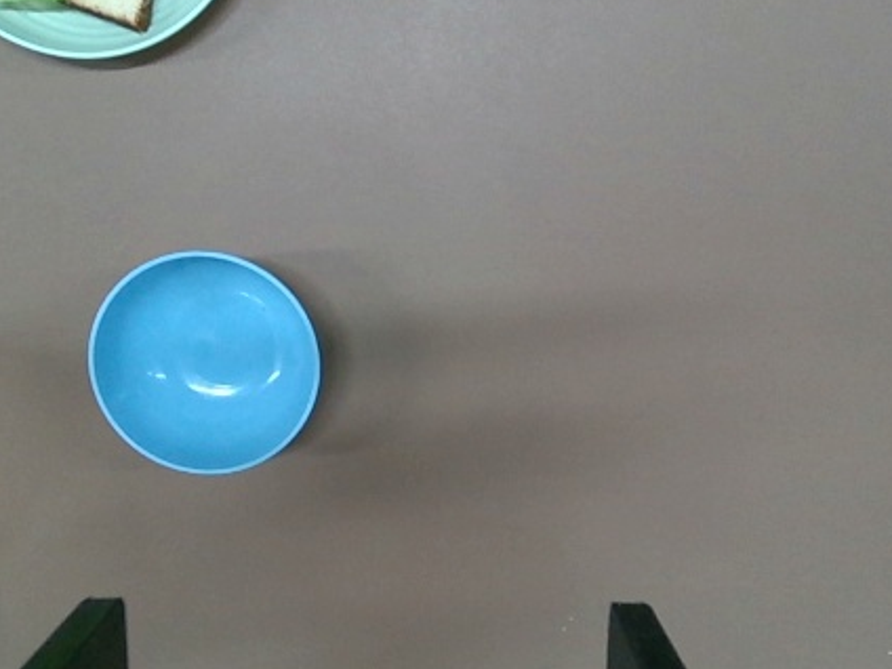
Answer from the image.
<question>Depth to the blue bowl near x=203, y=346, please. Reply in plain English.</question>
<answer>The camera is 50.7 centimetres from the blue bowl near x=203, y=346.</answer>
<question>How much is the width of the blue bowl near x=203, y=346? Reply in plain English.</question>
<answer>Roughly 13.3 centimetres.</answer>
